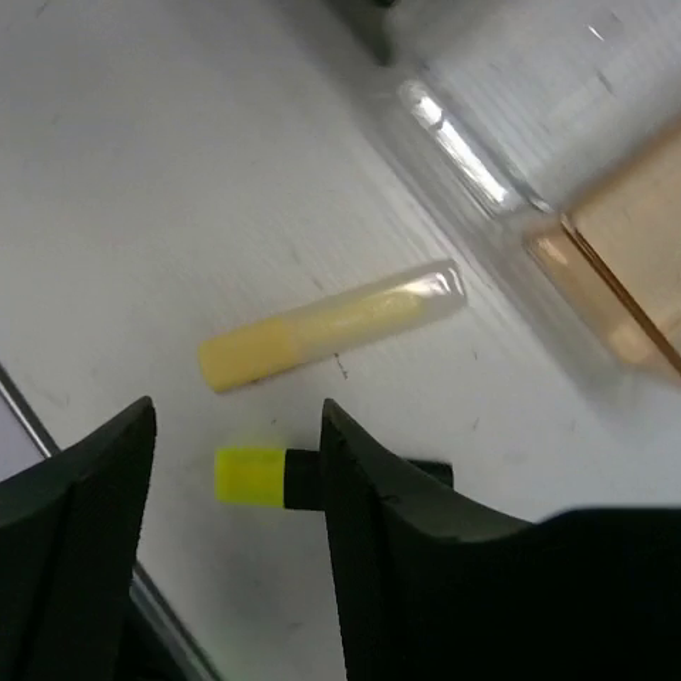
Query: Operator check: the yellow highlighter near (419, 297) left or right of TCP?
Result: Right, I think.
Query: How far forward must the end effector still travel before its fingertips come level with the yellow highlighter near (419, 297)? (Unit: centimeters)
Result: Approx. 8.9 cm.
